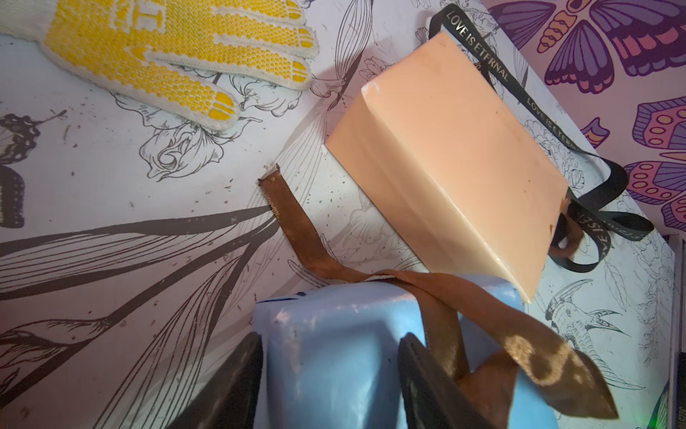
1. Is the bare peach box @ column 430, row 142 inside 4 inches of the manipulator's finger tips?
no
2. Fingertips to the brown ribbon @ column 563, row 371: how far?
It measures 3.5 inches.
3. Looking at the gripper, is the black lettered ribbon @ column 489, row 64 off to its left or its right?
Right, no doubt.
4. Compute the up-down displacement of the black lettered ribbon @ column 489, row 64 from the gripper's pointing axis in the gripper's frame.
Nudge it 4.2 inches up.
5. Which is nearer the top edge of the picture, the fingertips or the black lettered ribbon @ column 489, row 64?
The black lettered ribbon @ column 489, row 64 is closer to the top edge than the fingertips.
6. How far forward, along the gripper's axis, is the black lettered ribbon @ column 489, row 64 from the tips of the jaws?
12.8 inches ahead.
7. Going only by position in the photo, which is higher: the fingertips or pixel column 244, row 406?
The fingertips are higher in the photo.
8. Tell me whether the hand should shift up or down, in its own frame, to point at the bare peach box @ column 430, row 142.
You'd move up.
